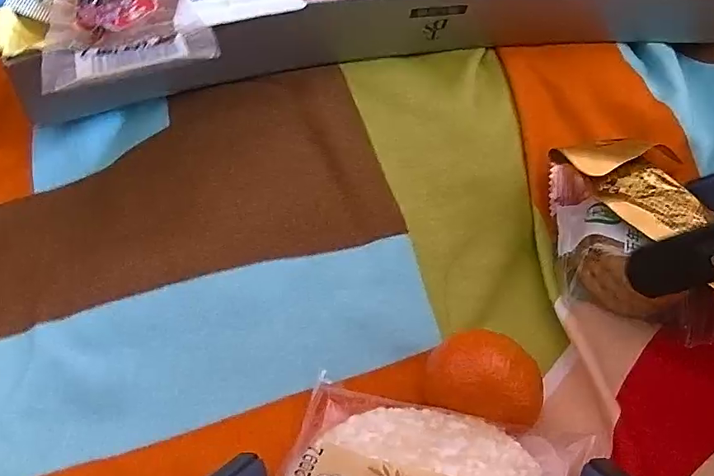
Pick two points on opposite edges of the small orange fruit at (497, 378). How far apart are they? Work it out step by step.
Real size ~ 3.7 cm
Edges: (427, 359), (542, 390)
Size in pixels = sqrt((542 - 427)**2 + (390 - 359)**2) = 119 px
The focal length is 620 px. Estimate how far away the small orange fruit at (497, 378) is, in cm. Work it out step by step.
Depth = focal length * real size / size in pixels = 620 * 3.7 / 119 = 19.3 cm
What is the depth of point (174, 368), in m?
0.172
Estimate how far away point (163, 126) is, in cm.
21.6
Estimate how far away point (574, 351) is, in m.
0.212
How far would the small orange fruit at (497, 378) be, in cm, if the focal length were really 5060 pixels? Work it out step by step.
Depth = focal length * real size / size in pixels = 5060 * 3.7 / 119 = 157.3 cm
